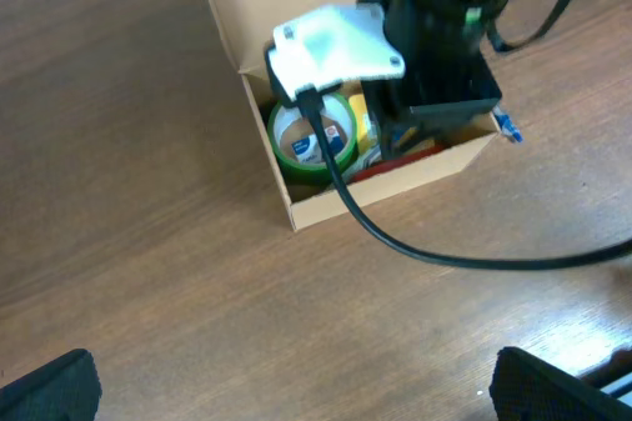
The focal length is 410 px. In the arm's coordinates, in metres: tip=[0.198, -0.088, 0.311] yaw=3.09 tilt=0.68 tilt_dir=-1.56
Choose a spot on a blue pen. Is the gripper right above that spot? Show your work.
Blue pen: pixel (508, 129)
Spot straight below the gripper: (317, 330)
Gap right in the image ≈ 0.208 m
Gap up in the image ≈ 0.212 m
Image right, in the arm's axes = (cos(yaw), sin(yaw)) = (cos(3.09), sin(3.09)) = (-0.999, 0.052)
Image up, in the arm's axes = (-sin(yaw), cos(yaw)) = (-0.052, -0.999)
Move = gap right × image right + gap up × image up = 0.208 × (-0.999, 0.052) + 0.212 × (-0.052, -0.999) = (-0.219, -0.201) m
Target = tip + move = (0.198, -0.088) + (-0.219, -0.201) = (-0.021, -0.289) m
Length of the move = √((-0.219)² + (-0.201)²) = 0.297 m
Lined up (within 0.02 m)? 0.297 ≥ 0.02, so no
